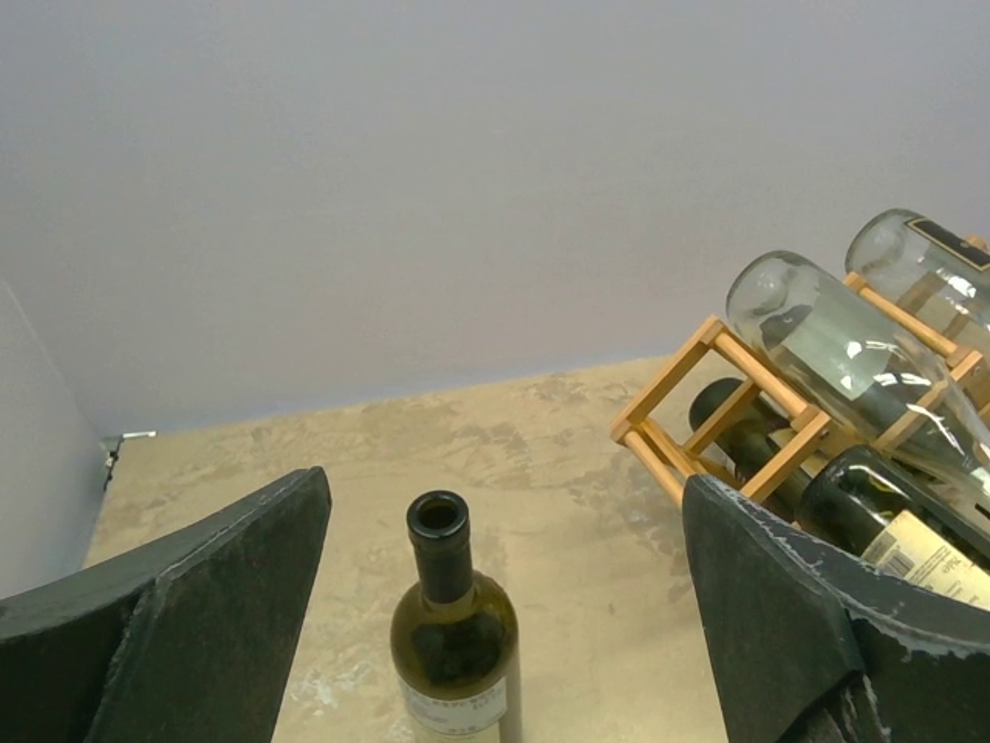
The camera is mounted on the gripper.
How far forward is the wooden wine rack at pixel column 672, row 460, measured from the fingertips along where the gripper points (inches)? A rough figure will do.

9in from the fingertips.

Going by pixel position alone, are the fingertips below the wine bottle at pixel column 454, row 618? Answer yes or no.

No.

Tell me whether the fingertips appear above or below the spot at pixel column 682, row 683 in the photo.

In the photo, the fingertips are above the spot at pixel column 682, row 683.

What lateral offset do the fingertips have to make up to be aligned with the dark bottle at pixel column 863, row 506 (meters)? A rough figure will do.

About 0.20m right, I think.

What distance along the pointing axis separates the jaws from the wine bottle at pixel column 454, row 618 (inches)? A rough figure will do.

2in or so.

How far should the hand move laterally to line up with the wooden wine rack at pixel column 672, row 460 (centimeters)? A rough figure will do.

About 11cm right.

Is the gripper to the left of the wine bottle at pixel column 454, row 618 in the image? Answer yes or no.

no

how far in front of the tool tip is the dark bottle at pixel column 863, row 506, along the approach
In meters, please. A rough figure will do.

About 0.12m along the axis.

